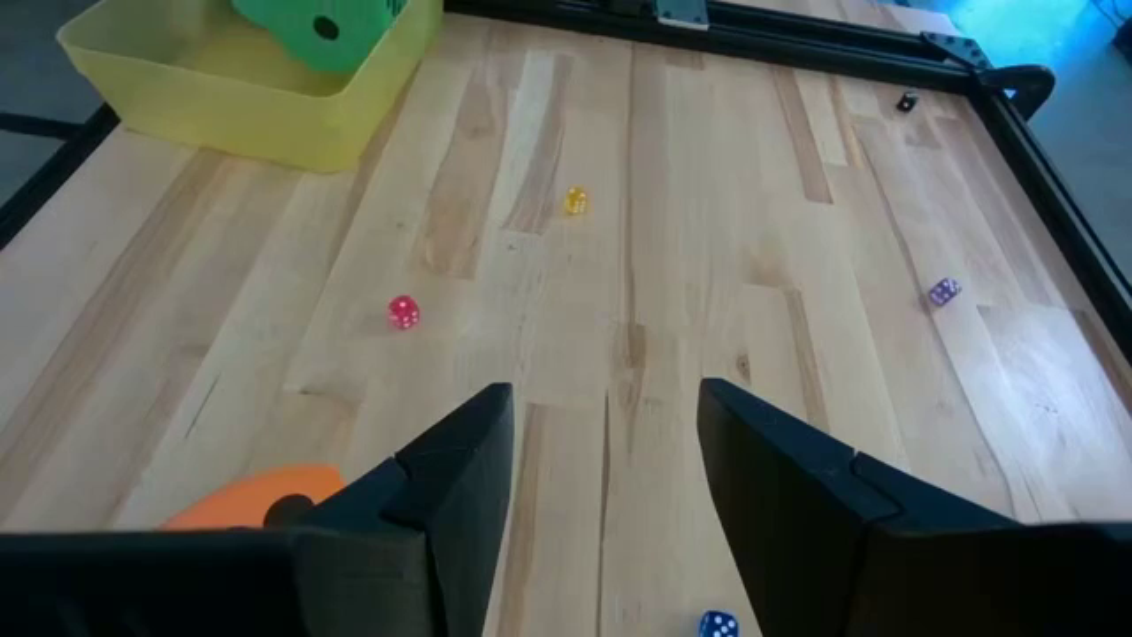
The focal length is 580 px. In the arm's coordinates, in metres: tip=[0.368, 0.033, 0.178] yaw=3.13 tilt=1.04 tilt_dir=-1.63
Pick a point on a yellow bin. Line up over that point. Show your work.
Yellow bin: pixel (202, 85)
Where the gripper would land: (554, 621)
Gap right in the image ≈ -0.230 m
Gap up in the image ≈ 0.282 m
Image right, in the arm's axes = (cos(yaw), sin(yaw)) = (cos(3.13), sin(3.13)) = (-1.000, 0.012)
Image up, in the arm's axes = (-sin(yaw), cos(yaw)) = (-0.012, -1.000)
Move = gap right * image right + gap up * image up = -0.230 * (-1.000, 0.012) + 0.282 * (-0.012, -1.000) = (0.227, -0.285) m
New position = tip + move = (0.368, 0.033) + (0.227, -0.285) = (0.595, -0.252) m
Distance to move = sqrt(0.227^2 + (-0.285)^2) = 0.364 m
Lined up before moving (within 0.02 m)? 0.364 >= 0.02, so no
